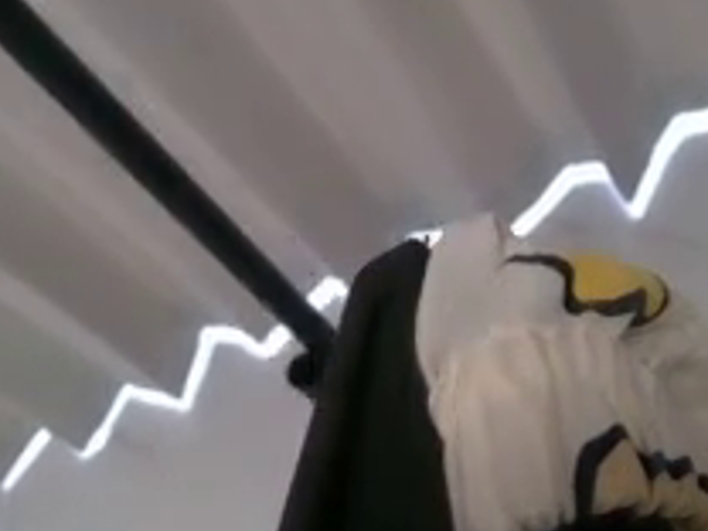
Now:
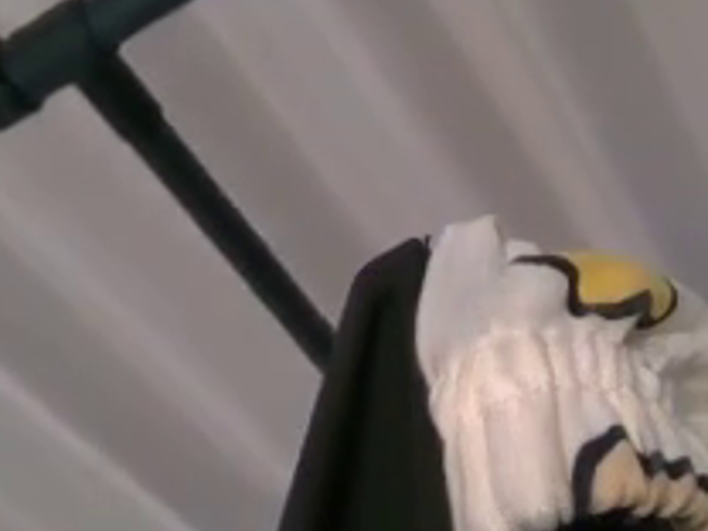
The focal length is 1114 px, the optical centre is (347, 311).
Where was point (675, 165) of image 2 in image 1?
out of view
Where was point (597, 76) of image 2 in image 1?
out of view
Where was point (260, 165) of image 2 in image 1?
out of view
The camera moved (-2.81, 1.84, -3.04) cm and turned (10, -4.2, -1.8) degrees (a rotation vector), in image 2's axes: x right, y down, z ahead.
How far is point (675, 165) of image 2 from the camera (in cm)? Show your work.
Match in image 1: out of view, so can't triangulate
Depth by eye ≈ 126.7 cm
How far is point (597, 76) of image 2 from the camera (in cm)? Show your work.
Match in image 1: out of view, so can't triangulate
Depth by eye ≈ 117.6 cm
